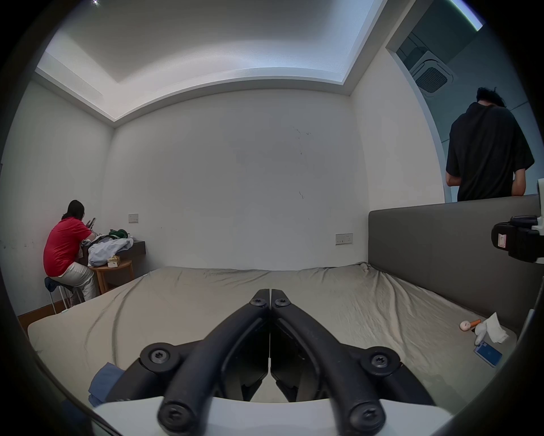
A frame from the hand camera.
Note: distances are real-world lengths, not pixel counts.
The vector from the spot at (393, 198) to the spot at (382, 221) has a length of 0.21m.
The camera is separated from the spot at (289, 116) by 1.39m.
In camera coordinates, the spot at (270, 125) has a depth of 1.39m.
The real-world distance between the spot at (289, 116) and the spot at (270, 125) is approximately 0.22m.
Relative to the camera, the spot at (220, 258) sits at a depth of 1.37m.
Of the spot at (362, 253) and the spot at (376, 130), the more remote from the camera is the spot at (362, 253).
